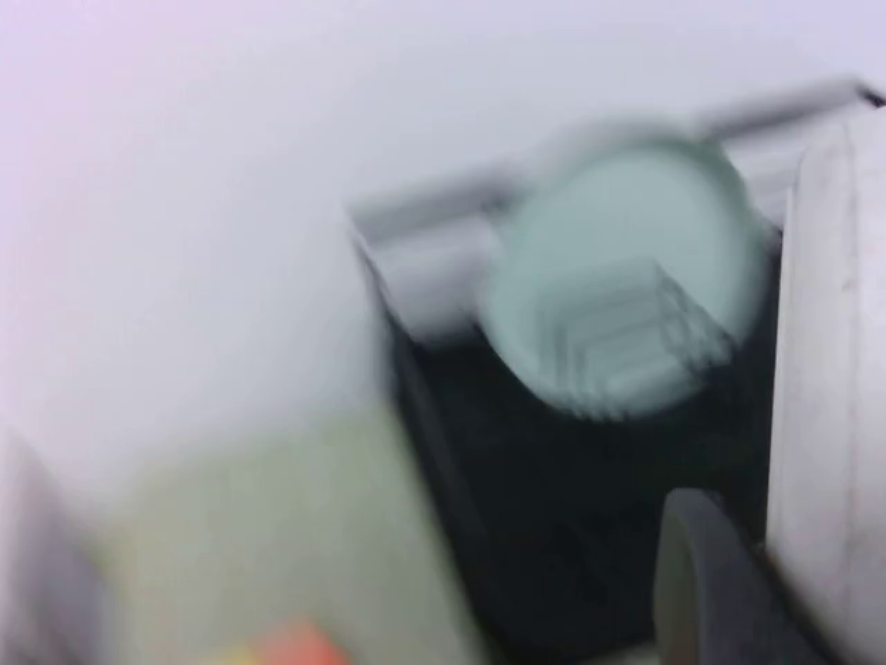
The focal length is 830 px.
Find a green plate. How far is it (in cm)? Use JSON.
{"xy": [626, 287], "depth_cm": 57.0}
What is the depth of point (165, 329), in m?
0.649
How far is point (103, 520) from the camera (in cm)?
64.4
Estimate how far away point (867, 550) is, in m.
0.095
